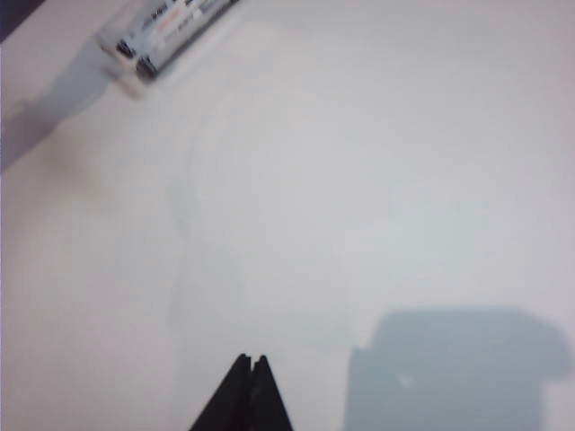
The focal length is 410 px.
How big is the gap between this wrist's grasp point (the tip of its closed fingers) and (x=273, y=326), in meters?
0.142

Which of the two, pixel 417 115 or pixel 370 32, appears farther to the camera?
pixel 370 32

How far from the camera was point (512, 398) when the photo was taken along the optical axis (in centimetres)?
17.7

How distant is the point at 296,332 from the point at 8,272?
0.890ft

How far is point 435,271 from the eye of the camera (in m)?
0.215

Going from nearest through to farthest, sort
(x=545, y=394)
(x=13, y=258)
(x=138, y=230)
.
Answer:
(x=545, y=394), (x=138, y=230), (x=13, y=258)

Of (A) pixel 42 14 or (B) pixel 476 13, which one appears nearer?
(B) pixel 476 13

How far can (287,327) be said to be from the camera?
9.10 inches

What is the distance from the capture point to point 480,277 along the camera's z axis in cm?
20.6

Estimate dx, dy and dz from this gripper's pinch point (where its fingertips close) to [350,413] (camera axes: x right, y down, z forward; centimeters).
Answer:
(3.7, 5.9, 10.2)

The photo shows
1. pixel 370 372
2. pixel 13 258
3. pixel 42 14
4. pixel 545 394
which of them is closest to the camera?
pixel 545 394

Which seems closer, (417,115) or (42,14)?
(417,115)

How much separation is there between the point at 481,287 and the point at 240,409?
16.1cm

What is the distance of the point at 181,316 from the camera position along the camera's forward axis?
0.857 ft

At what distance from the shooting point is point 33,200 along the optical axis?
0.390 m

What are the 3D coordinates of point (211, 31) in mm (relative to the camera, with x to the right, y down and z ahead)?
(-83, -188, 422)

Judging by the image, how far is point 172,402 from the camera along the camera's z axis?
0.768 feet

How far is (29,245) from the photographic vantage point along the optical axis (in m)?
0.356

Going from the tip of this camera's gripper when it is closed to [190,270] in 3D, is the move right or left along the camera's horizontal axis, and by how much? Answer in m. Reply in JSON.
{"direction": "left", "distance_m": 0.061}

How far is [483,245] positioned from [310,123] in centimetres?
15.0

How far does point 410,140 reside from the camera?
26.2 centimetres

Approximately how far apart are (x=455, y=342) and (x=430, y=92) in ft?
0.537

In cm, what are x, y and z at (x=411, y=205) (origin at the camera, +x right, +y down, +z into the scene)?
(7.0, -0.5, 23.9)

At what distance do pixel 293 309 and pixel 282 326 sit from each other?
0.037 ft

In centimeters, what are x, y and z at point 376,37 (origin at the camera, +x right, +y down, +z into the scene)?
(6.6, -13.9, 32.1)

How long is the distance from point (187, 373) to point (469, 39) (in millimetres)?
285

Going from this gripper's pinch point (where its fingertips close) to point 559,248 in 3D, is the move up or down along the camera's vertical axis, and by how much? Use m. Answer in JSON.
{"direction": "up", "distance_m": 0.021}
